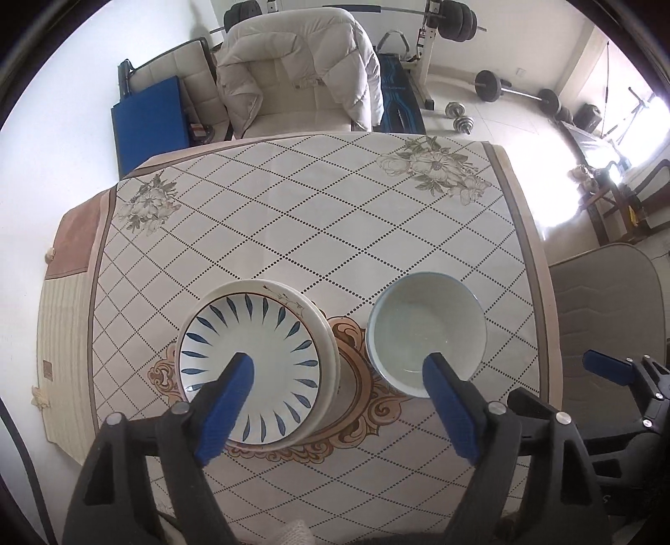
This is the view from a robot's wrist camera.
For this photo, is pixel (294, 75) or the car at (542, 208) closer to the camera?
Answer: I can't spot any car.
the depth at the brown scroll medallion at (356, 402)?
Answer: 29.4 centimeters from the camera.
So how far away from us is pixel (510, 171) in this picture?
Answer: 37.3 centimeters or so.
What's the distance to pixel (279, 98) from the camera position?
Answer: Pixel (279, 98) sits about 75.4 centimeters away.
